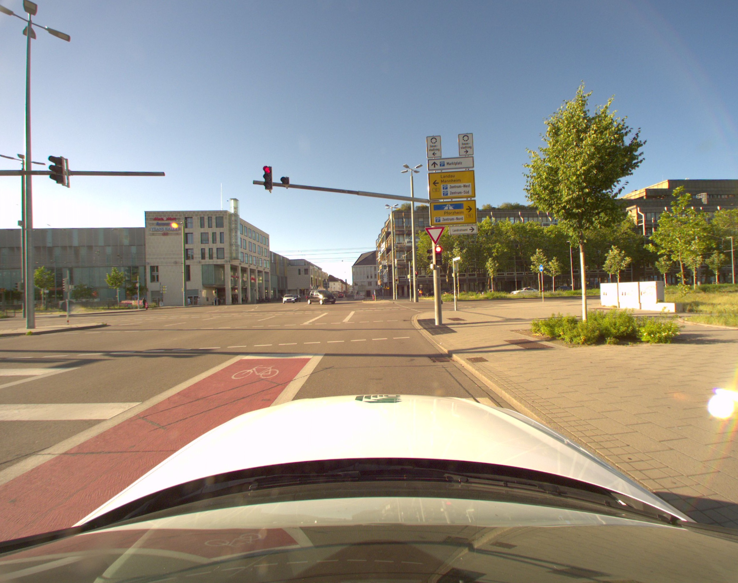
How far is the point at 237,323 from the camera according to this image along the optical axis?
14.3 metres

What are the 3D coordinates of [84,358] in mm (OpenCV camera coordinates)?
(-6939, 1616, 6605)

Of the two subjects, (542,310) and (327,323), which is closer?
(327,323)

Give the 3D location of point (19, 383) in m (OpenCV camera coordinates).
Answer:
(-6.20, 1.61, 4.82)

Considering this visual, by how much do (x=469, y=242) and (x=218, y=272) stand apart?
5691cm

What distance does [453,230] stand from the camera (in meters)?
11.4

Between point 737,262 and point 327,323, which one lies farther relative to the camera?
point 737,262

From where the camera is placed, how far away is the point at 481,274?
68756mm

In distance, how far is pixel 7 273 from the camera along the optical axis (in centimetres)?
5815

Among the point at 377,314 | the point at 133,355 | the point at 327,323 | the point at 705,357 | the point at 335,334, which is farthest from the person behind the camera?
the point at 377,314

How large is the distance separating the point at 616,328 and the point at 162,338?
44.7 ft

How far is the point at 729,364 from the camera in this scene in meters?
4.42

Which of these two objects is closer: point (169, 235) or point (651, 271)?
point (169, 235)

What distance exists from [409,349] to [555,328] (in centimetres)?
381

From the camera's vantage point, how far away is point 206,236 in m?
61.4

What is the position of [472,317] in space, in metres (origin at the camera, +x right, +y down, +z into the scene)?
(4.82, 1.36, 13.54)

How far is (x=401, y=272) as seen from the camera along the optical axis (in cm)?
7281

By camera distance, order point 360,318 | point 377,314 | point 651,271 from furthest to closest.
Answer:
point 651,271, point 377,314, point 360,318

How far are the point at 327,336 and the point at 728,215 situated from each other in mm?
94787

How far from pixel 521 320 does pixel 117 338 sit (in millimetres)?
15347

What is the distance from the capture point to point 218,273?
2515 inches

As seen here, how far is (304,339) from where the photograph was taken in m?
8.82

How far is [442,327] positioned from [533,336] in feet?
11.4
